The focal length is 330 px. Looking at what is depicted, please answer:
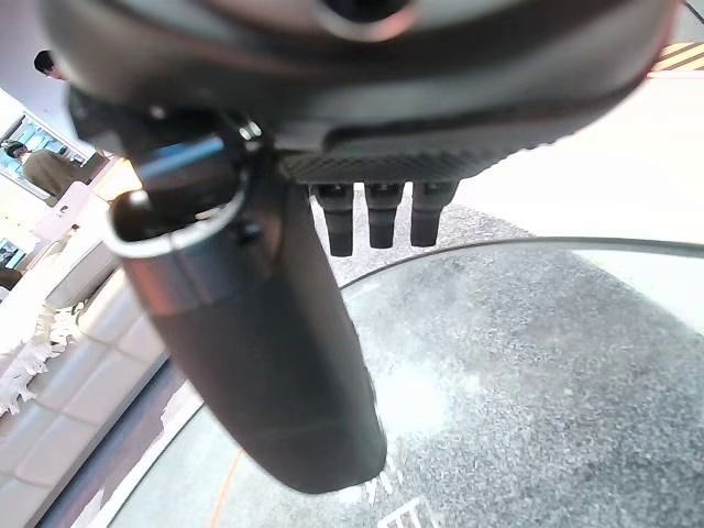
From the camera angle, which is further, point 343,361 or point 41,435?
point 41,435

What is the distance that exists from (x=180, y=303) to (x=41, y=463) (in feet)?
4.97

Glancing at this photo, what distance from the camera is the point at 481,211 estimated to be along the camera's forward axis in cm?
66.8

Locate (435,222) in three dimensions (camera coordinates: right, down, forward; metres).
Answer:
(0.035, -0.022, 0.139)

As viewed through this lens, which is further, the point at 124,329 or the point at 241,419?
the point at 124,329

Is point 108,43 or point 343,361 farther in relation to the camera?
point 343,361

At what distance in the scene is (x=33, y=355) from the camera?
100.5 cm

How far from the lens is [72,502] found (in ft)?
3.56

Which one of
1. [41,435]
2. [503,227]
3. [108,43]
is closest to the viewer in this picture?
[108,43]

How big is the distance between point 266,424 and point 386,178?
5.1cm

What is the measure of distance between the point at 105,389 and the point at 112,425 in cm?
14.7

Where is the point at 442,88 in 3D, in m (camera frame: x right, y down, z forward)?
(0.012, -0.025, 0.044)

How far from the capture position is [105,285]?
3.908 ft

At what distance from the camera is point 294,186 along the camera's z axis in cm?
5.8

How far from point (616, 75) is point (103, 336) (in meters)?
1.39

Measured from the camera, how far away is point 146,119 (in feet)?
0.16

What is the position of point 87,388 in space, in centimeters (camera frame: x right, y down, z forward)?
(-87.4, 37.3, 111.0)

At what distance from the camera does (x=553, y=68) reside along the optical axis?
4.3cm

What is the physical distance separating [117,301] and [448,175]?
1.34m

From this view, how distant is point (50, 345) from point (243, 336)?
4.453ft

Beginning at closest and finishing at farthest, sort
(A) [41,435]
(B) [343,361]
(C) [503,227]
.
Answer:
(B) [343,361]
(C) [503,227]
(A) [41,435]

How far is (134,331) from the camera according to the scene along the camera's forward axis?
3.874 feet

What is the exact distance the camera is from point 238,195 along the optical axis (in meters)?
0.05
